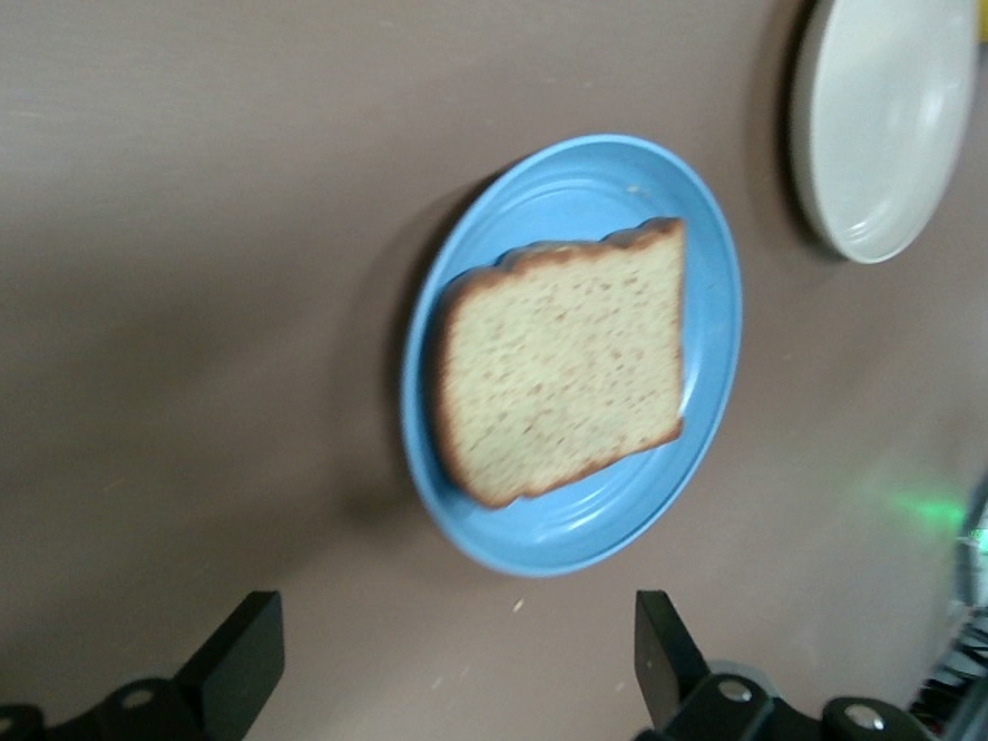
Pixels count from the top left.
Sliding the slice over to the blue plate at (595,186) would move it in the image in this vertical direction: up.
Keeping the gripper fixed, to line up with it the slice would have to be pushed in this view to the left.
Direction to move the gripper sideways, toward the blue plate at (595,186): right.
